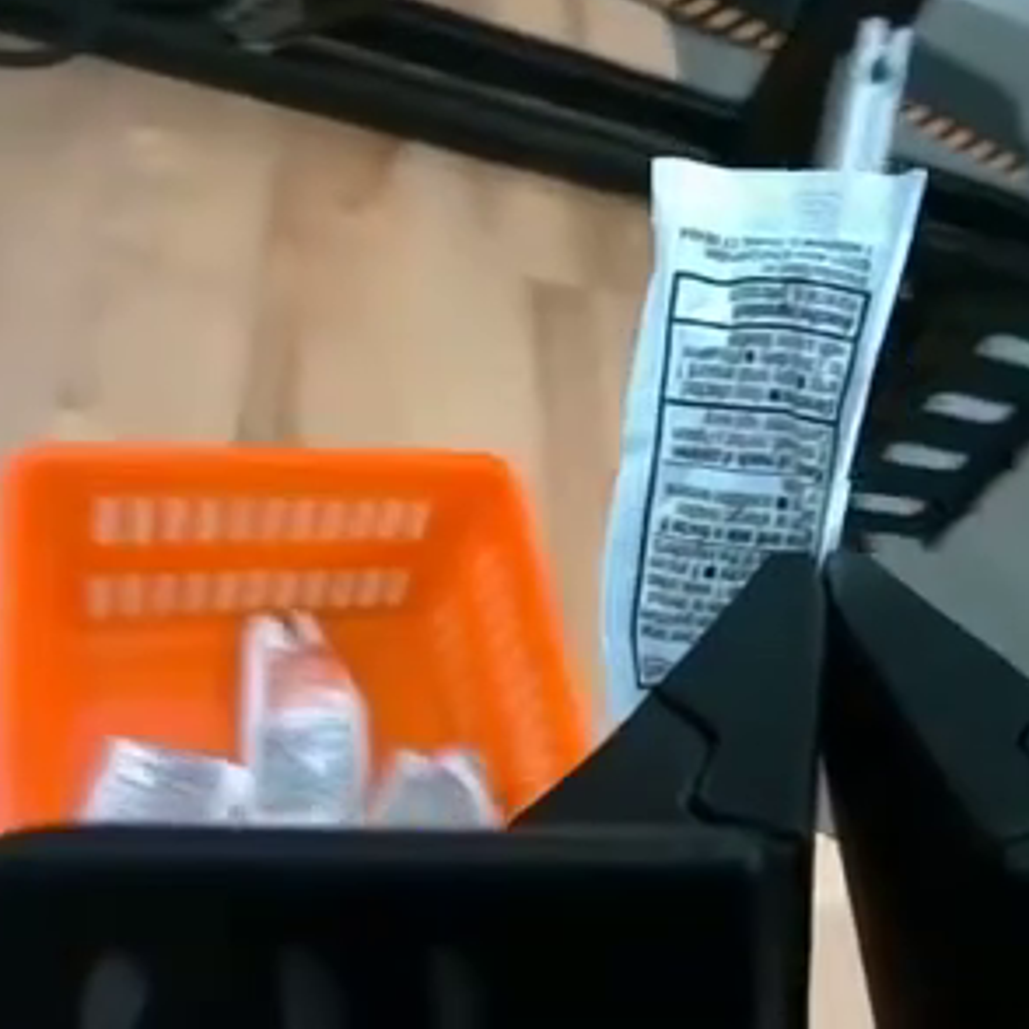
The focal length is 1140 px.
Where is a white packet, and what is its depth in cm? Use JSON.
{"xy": [782, 243], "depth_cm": 11.6}
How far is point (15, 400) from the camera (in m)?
0.301
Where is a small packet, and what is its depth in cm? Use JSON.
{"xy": [306, 747], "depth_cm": 26.1}
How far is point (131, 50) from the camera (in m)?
0.399
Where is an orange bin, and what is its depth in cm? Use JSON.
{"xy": [166, 540], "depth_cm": 25.5}
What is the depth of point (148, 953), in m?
0.036
